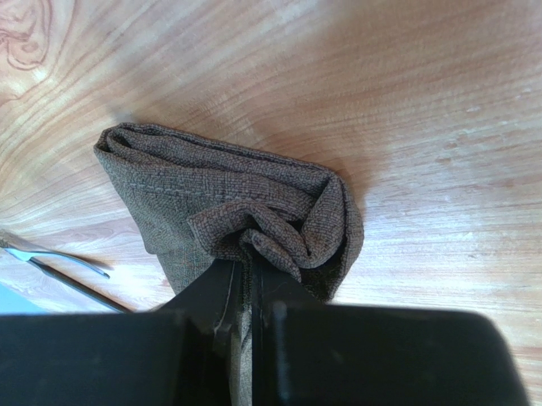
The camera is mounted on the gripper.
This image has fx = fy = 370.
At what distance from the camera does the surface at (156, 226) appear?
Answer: 150 mm
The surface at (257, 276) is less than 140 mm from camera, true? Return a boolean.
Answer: true
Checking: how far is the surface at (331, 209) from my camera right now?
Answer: 116 mm
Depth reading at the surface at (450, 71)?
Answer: 80 mm
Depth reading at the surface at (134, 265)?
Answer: 263 mm
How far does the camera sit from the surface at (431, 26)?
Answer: 74 mm
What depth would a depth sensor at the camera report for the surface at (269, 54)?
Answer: 92 mm
